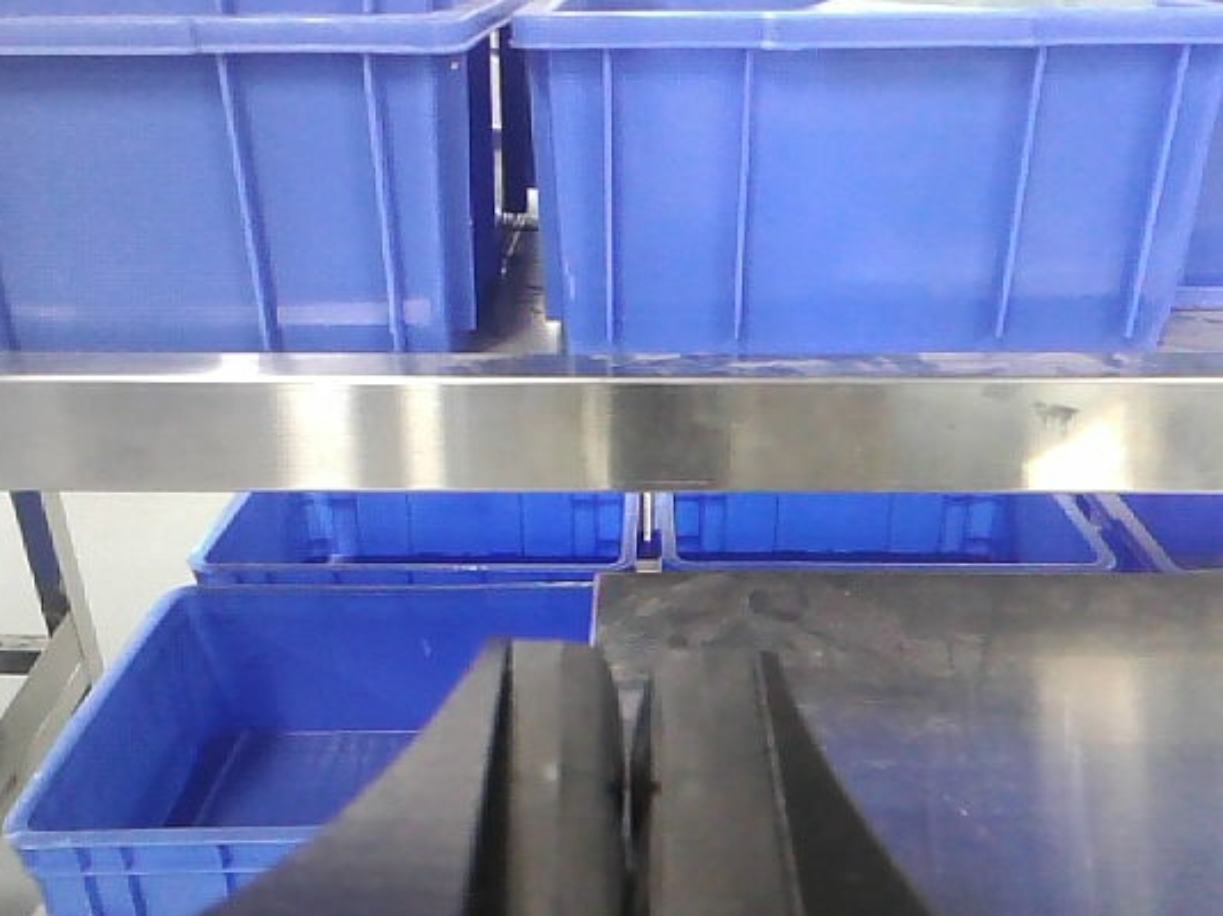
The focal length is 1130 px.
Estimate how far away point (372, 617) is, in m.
1.101
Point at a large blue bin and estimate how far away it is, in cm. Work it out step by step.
Position in the image: (775, 179)
Opposite edges: (539, 169), (1201, 169)
Size in the image = 1201 - 539 = 662 px
Actual size ≈ 32.7 cm
Distance from the camera = focal length × actual size / size in the image = 1130 × 32.7 / 662 = 55.8 cm
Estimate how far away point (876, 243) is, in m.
0.576
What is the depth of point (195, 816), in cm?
105.0
